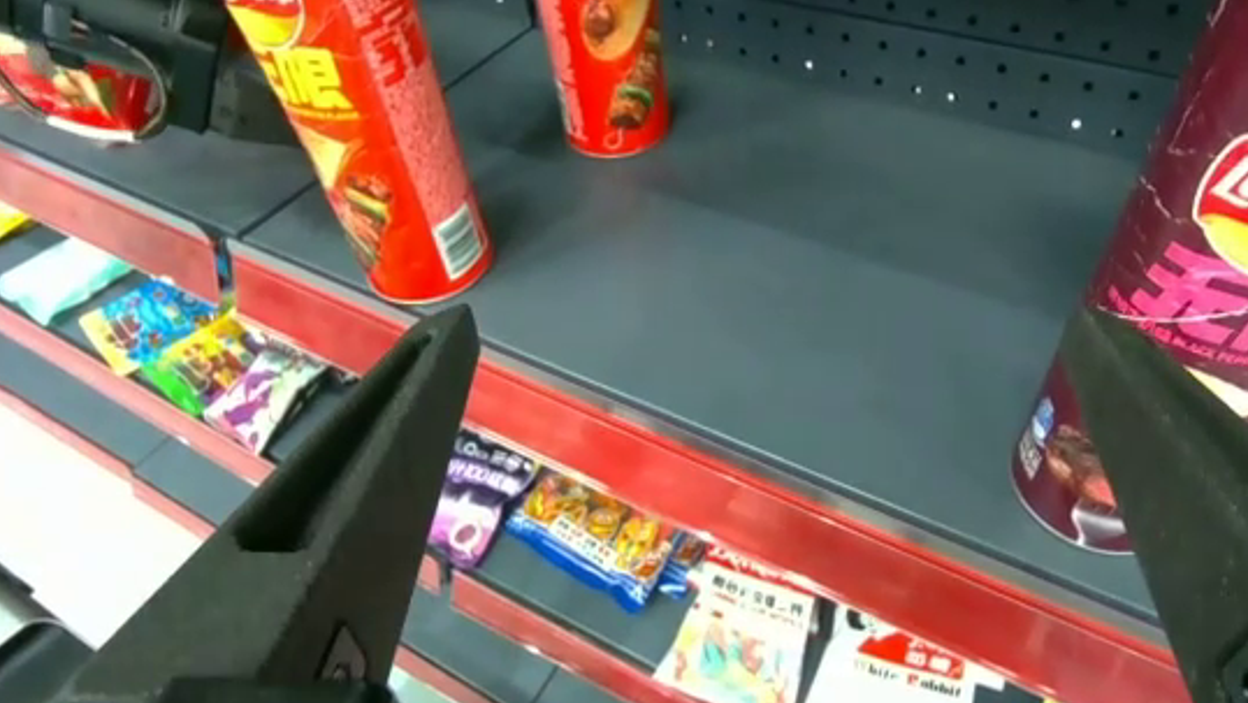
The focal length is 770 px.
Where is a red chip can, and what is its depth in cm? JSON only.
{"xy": [625, 126], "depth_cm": 45.2}
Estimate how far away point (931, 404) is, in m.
0.330
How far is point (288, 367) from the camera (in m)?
0.880
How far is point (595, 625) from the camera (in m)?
0.691
